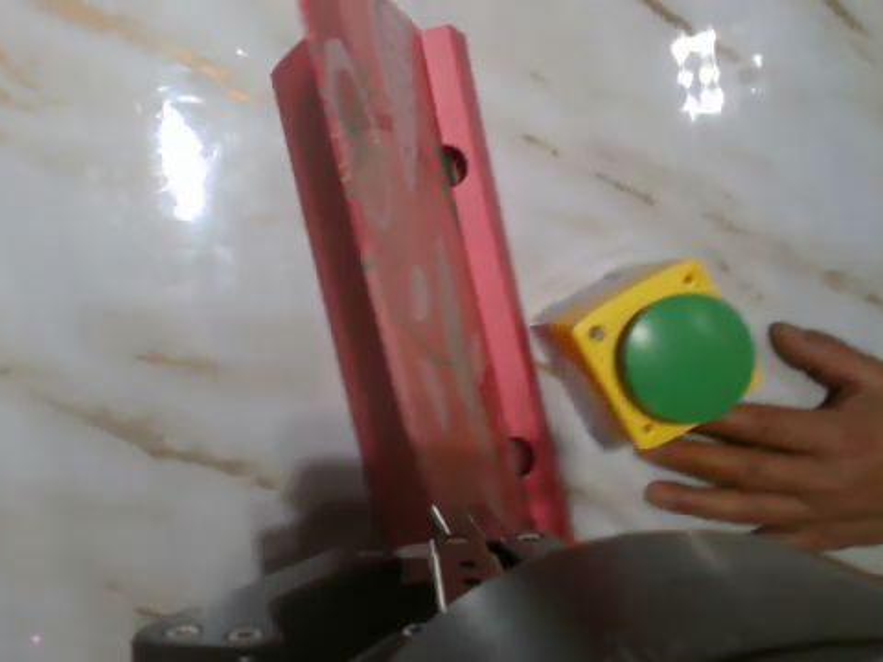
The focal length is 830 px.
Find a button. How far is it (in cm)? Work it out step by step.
Pixel: (687, 342)
Opposite edges: (619, 358), (753, 358)
Span in the image = 753 - 619 = 134 px
True span: about 6.0 cm
Distance from the camera = focal length * true span / span in the image = 830 * 6.0 / 134 = 37.2 cm
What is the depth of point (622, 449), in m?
0.466
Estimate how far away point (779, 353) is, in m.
0.471
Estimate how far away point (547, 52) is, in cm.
45.1
